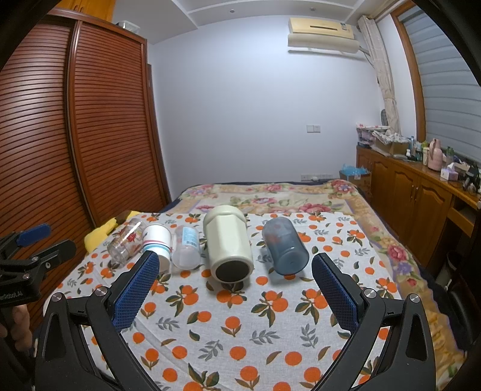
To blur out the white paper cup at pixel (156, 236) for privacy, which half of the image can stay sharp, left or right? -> Right.
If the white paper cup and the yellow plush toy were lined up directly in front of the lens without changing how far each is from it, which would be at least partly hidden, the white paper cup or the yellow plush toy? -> The yellow plush toy.
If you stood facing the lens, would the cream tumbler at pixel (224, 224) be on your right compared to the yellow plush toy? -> No.
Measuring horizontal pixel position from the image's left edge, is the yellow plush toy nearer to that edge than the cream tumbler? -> Yes.
